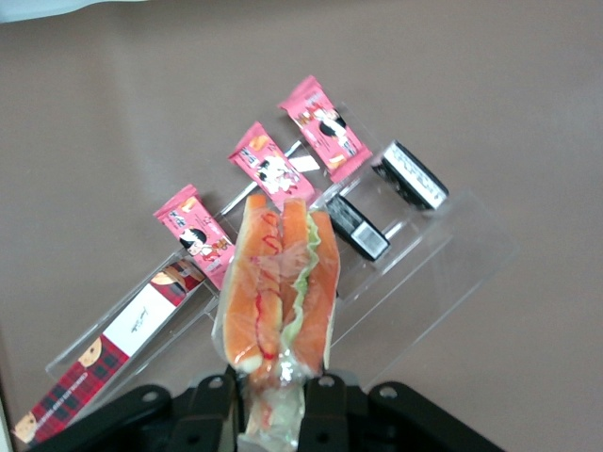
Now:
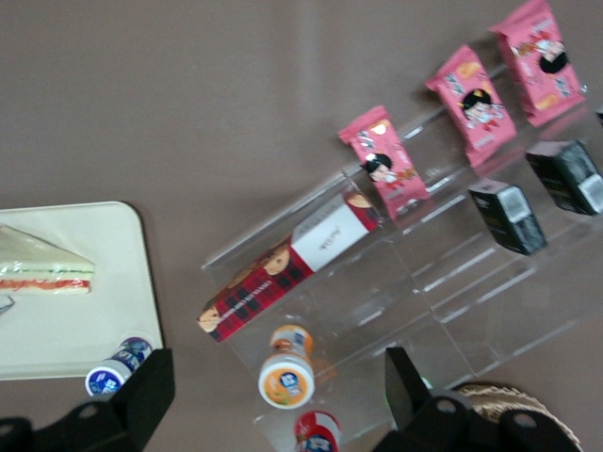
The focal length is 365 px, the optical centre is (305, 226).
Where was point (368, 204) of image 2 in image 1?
[171, 280]
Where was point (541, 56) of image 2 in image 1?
[320, 123]
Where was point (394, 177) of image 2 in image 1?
[210, 249]
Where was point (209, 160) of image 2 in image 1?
[51, 256]
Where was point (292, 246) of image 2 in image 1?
[104, 333]
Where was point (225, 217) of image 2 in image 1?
[73, 311]
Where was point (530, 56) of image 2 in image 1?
[311, 124]
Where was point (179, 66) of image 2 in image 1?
[13, 171]
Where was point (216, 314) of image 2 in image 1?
[32, 419]
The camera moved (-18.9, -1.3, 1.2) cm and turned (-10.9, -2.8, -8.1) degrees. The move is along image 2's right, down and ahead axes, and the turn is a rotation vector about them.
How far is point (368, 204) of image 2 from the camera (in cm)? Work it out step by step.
Match in image 1: (171, 280)
Lens distortion: small
With the camera's turn undone = (171, 280) rotated by (10.9, 2.8, 8.1) degrees = (190, 192)
Shift in x = 190 − 368 = -178 px
Pixels from centre = 190 − 305 = -115 px
Depth = (focal length × move right − pixels from centre × move ahead) / shift = (365 × (-18.9) − (-115) × 1.2) / (-178) = (-6898.5 − (-138)) / (-178) = -6760.5 / (-178) = 38.0 cm
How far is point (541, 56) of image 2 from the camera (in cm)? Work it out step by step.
Match in image 1: (320, 123)
Lens distortion: small
With the camera's turn undone = (320, 123) rotated by (10.9, 2.8, 8.1) degrees = (360, 47)
Shift in x = 360 − 541 = -181 px
Pixels from centre = 360 − 305 = 55 px
Depth = (focal length × move right − pixels from centre × move ahead) / shift = (365 × (-18.9) − 55 × 1.2) / (-181) = (-6898.5 − 66) / (-181) = -6964.5 / (-181) = 38.5 cm
